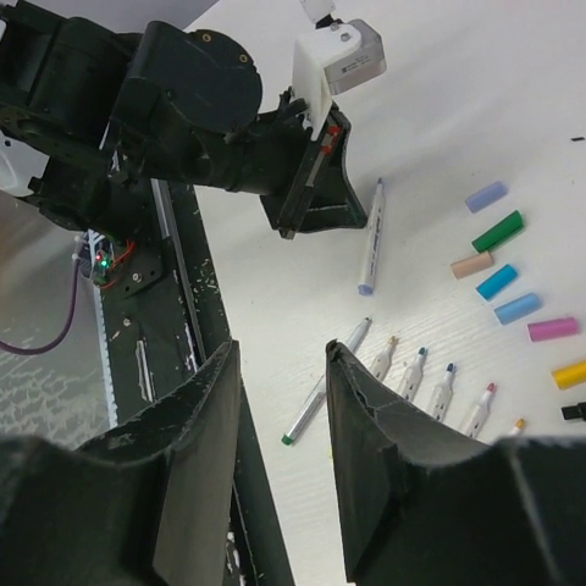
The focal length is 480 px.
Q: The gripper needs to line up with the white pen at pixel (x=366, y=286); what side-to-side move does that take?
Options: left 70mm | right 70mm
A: right 70mm
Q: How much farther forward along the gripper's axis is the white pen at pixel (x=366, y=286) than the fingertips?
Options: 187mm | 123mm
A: 187mm
